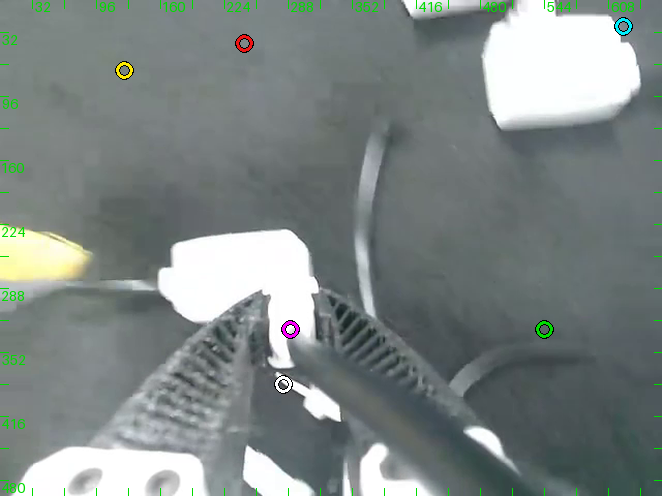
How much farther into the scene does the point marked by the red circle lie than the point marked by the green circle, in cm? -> 3.6 cm.
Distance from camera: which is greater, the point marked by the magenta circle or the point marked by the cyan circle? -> The point marked by the cyan circle.
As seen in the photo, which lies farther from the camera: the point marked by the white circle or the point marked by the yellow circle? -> The point marked by the yellow circle.
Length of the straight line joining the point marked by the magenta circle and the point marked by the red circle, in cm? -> 15.7 cm.
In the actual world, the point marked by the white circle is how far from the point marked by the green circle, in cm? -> 10.5 cm.
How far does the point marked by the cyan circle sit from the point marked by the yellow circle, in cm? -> 22.9 cm.
